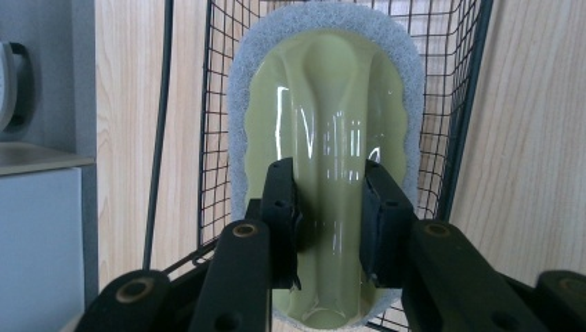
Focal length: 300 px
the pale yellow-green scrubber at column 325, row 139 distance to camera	8.7 centimetres
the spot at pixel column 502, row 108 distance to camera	18.9 centimetres
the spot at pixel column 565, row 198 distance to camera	18.2 centimetres
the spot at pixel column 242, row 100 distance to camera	12.2 centimetres
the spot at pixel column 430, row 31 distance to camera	20.1 centimetres
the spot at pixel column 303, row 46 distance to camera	8.8 centimetres
